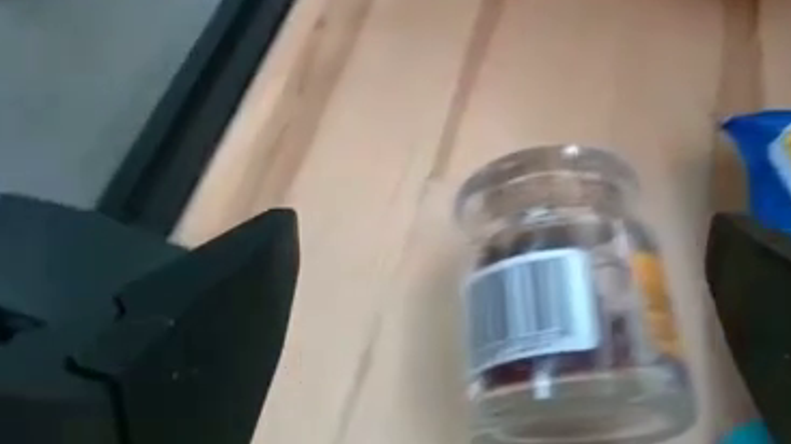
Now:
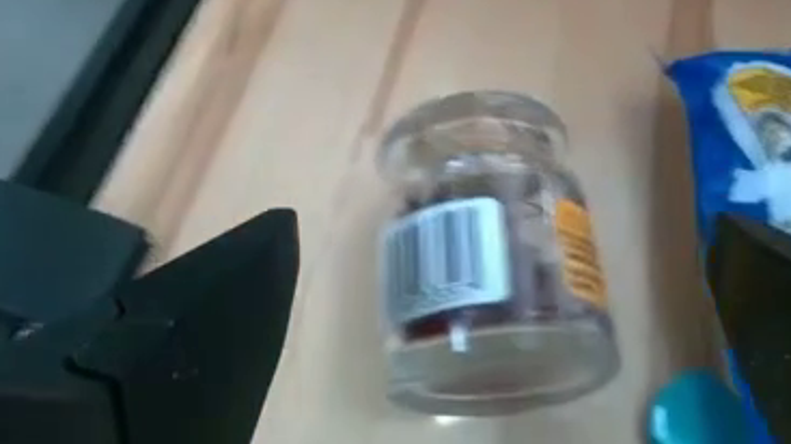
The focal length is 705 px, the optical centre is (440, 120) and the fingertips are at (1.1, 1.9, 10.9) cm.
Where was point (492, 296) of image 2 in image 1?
[580, 345]
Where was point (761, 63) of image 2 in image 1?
out of view
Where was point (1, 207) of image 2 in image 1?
[85, 237]
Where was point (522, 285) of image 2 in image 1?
[604, 334]
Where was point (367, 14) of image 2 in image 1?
[430, 61]
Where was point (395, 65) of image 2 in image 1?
[459, 112]
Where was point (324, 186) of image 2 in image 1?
[394, 229]
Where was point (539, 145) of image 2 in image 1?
[610, 197]
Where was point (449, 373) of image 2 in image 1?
[529, 419]
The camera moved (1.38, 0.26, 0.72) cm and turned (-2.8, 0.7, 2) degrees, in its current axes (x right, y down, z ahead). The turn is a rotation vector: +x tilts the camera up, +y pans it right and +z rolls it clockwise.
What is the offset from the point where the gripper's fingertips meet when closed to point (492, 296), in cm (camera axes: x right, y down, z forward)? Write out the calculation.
Match in image 1: (580, 345)
Lens distortion: small
Without the rotation = (580, 345) rotated by (2.8, -0.7, -2) degrees = (576, 302)
Parallax in x = 576 - 492 = 84 px
Pixels from centre = 576 - 440 = 136 px
Depth = (focal length * move right - pixels from centre * move ahead) / parallax = (705 * 1.38 - 136 * 0.72) / 84 = (972.9 - 97.92) / 84 = 874.98 / 84 = 10.4 cm
Right of the camera = (x - centre x) * depth / focal length = (492 - 440) * 10.4 / 705 = 0.8 cm
Down from the camera = (y - centre y) * depth / focal length = (296 - 120) * 10.4 / 705 = 2.6 cm
Offset = (right, down, depth) - fingertips = (0.8, 2.6, 10.4) - (1.1, 1.9, 10.9) = (-0.3, 0.7, -0.5) cm
If I closed now, would that point be between the fingertips? yes
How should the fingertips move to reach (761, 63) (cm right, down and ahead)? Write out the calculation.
Match in image 1: out of view, so can't triangulate
Estimated depth ≈ 15.8 cm
Right of the camera = (x - centre x) * depth / focal length = (761 - 440) * 15.8 / 705 = 7.2 cm
Down from the camera = (y - centre y) * depth / focal length = (63 - 120) * 15.8 / 705 = -1.3 cm
Offset = (right, down, depth) - fingertips = (7.2, -1.3, 15.8) - (1.1, 1.9, 10.9) = (6.1, -3.2, 4.9) cm
If I closed now, would that point be between the fingertips? no
